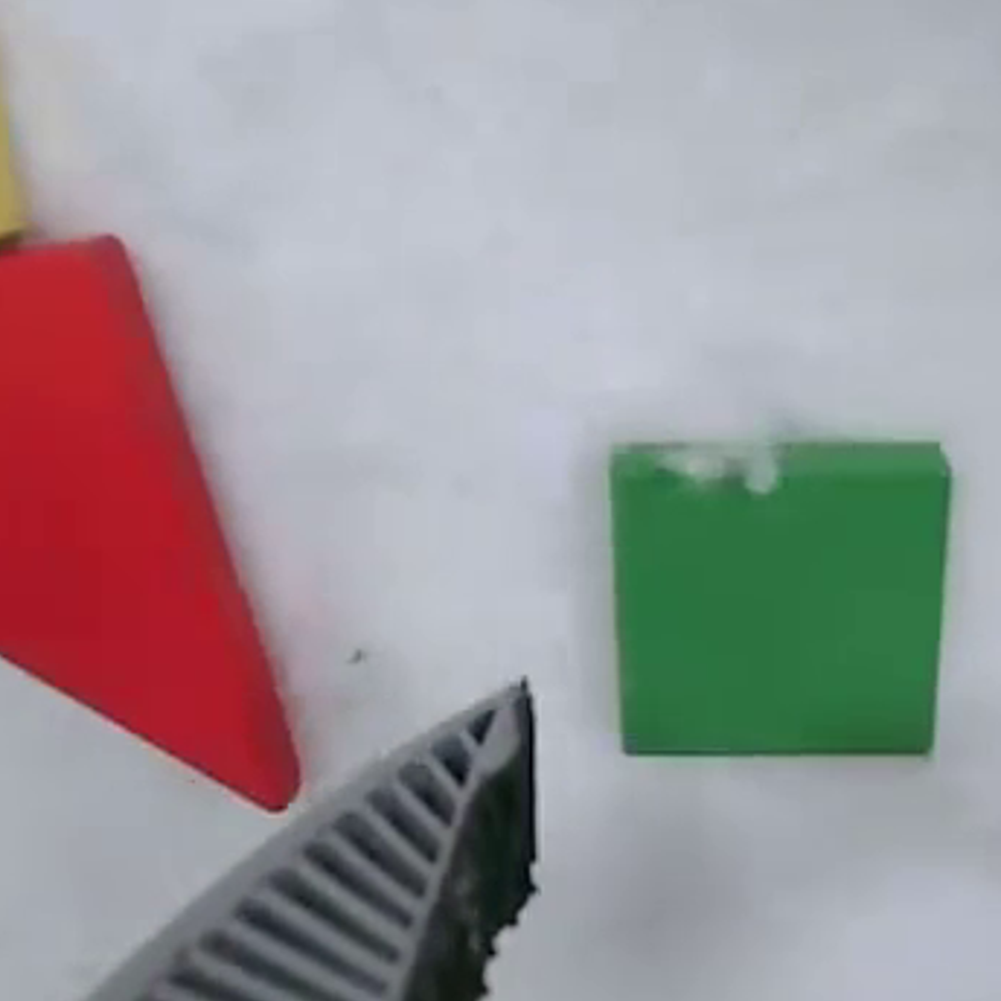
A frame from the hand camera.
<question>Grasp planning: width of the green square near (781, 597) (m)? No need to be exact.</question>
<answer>About 0.03 m across.</answer>
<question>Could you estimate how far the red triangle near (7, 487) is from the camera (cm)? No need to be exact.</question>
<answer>Estimated at 14 cm.</answer>
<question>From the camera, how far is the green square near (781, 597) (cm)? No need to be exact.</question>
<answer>Approximately 14 cm.</answer>
